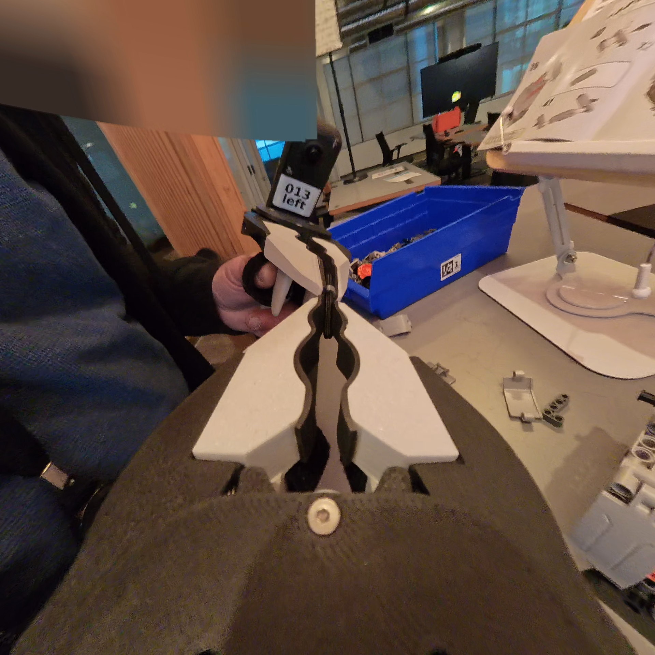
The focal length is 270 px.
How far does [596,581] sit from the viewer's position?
0.513 feet

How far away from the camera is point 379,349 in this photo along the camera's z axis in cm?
9.7

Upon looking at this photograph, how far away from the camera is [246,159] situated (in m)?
4.858

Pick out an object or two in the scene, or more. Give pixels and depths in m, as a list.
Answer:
- grey panel (519, 397): 0.260 m
- white booklet stand (567, 311): 0.323 m
- thin black axle (326, 320): 0.128 m
- blue parts bin (425, 241): 0.371 m
- black beam (556, 407): 0.239 m

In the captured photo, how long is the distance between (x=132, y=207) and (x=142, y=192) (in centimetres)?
384.6

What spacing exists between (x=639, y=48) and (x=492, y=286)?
0.247 meters

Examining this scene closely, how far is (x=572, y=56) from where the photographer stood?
11.13 inches

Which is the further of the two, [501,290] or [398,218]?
[398,218]

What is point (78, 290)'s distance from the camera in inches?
7.69

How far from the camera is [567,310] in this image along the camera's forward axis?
1.056 feet

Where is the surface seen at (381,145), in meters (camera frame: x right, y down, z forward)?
(0.910, -3.068, 4.623)

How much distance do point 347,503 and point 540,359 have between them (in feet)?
1.066

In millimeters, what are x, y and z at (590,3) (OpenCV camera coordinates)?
(290, -358, 303)

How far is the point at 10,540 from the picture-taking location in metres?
0.131

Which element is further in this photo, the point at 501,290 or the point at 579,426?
the point at 501,290

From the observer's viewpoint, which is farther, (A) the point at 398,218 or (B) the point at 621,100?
(A) the point at 398,218

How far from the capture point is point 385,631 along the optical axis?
38 mm

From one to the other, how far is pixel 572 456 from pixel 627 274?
28.4 centimetres
